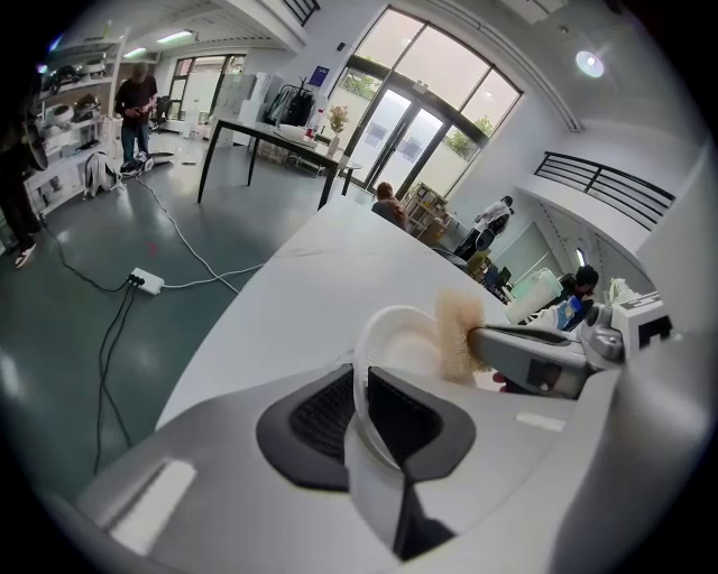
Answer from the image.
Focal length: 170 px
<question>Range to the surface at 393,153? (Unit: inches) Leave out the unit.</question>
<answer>133</answer>
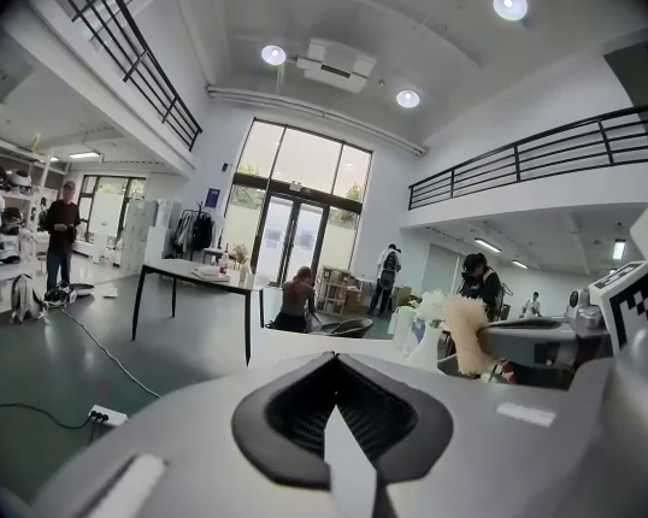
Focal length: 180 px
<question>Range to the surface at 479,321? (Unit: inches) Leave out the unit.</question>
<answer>6</answer>
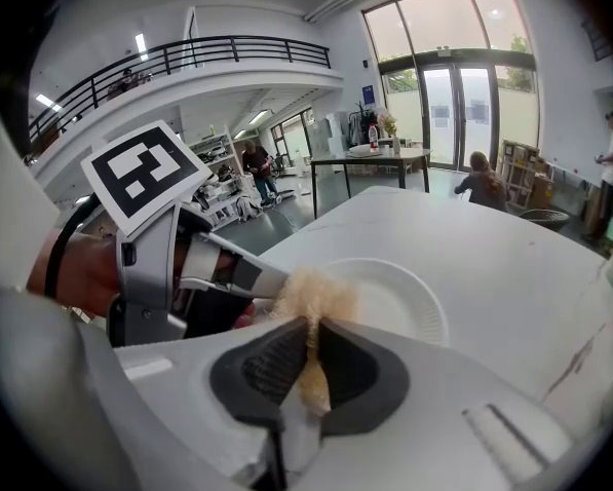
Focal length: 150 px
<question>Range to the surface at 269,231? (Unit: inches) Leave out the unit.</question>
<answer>88</answer>
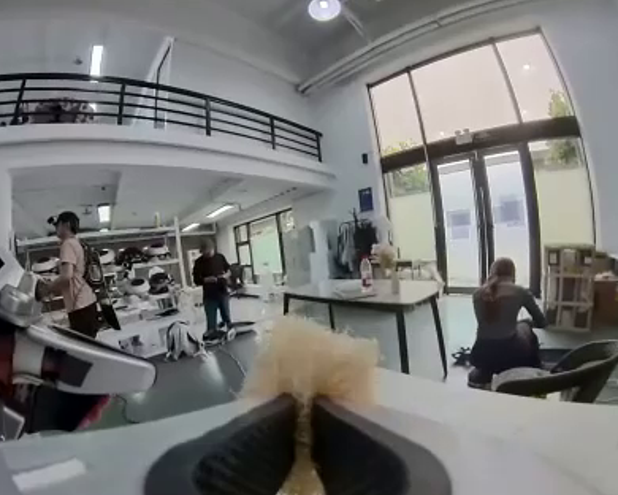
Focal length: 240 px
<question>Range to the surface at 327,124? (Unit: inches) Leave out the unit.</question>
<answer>209</answer>
